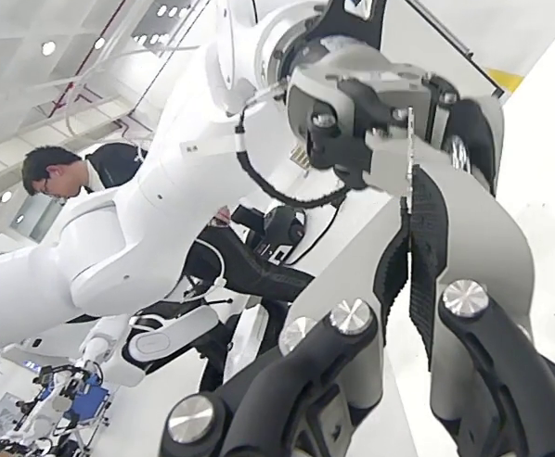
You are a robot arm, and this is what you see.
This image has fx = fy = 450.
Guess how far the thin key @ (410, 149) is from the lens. Around 155 millimeters.
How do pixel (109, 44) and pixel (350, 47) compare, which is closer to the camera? Pixel (350, 47).
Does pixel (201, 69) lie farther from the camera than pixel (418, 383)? No.
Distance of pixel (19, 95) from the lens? Around 6362 millimeters.
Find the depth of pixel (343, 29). Around 244 millimeters.
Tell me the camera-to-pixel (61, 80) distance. Around 6728 millimeters.
